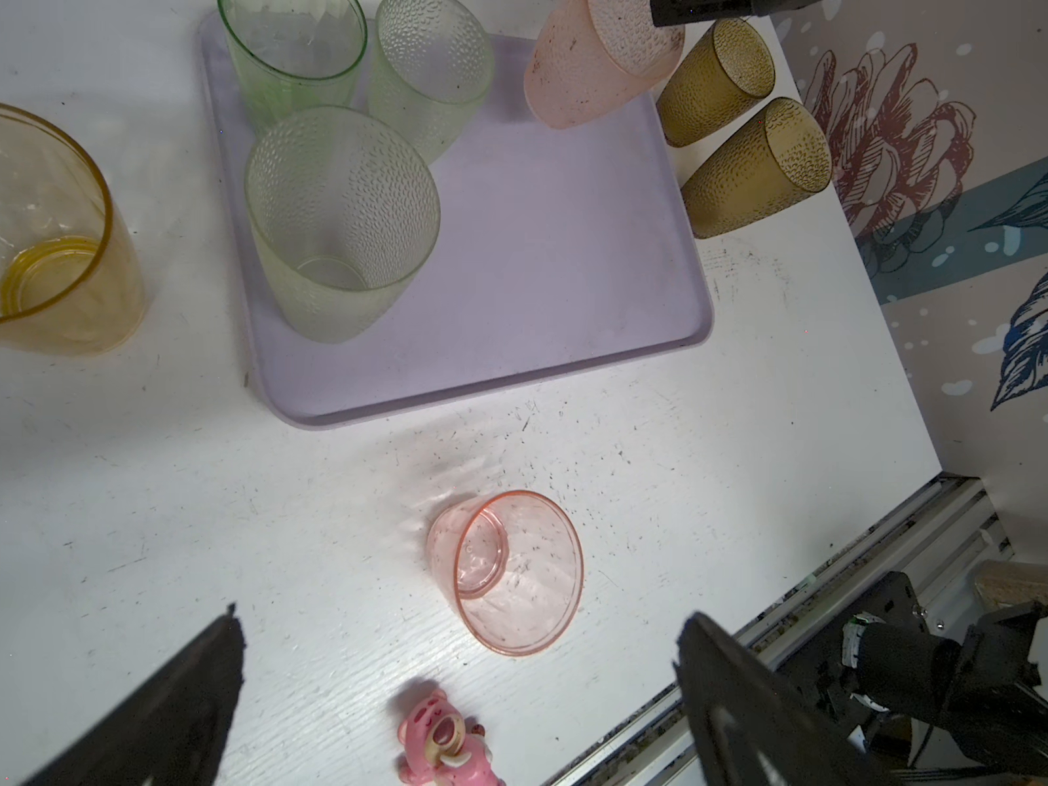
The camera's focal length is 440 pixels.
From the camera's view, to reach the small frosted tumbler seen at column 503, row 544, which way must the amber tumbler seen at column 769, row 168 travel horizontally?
left
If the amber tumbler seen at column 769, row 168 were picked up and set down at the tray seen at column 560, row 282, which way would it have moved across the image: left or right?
left
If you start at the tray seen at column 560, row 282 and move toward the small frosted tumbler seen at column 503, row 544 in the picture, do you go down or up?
down
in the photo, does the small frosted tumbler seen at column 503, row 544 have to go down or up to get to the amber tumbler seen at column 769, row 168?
up
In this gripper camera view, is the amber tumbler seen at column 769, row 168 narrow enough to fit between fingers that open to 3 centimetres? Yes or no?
no
